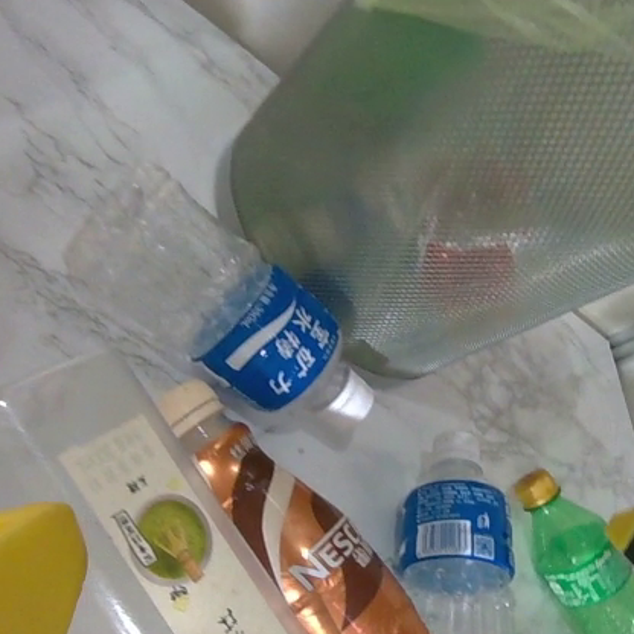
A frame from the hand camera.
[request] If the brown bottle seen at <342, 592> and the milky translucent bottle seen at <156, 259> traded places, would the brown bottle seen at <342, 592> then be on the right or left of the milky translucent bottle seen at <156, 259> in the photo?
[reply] Left
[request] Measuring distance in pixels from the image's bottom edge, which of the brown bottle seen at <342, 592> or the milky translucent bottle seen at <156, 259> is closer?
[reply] The brown bottle
